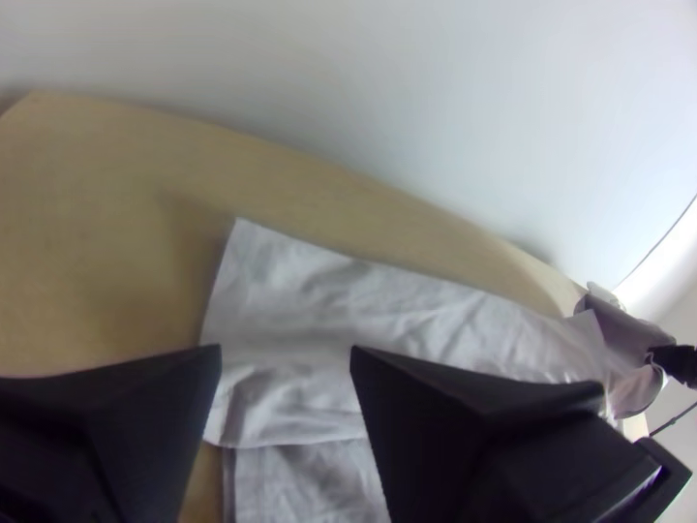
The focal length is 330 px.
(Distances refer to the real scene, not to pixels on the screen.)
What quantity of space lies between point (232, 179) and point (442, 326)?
0.22m

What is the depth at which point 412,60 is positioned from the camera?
0.39 m

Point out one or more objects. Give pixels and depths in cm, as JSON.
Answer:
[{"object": "t-shirt", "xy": [328, 300], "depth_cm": 23.0}]

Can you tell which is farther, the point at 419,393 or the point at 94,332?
the point at 94,332

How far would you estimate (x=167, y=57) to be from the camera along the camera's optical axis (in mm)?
332

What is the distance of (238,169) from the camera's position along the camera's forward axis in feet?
0.94

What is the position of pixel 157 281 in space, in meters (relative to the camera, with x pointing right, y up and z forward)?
(-0.115, -0.012, 0.178)

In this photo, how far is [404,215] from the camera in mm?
374

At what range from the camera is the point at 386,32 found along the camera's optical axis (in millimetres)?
356

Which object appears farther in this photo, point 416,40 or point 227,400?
point 416,40

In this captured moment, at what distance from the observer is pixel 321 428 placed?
0.15 meters

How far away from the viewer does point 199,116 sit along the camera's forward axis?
40.5cm

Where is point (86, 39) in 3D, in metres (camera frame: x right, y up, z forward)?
(-0.334, 0.314, 0.271)

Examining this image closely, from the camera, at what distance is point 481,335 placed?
11.45 inches

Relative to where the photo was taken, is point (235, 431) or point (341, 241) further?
point (341, 241)

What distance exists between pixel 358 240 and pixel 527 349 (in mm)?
215

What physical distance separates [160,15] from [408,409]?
0.47 m

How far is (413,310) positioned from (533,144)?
442 mm
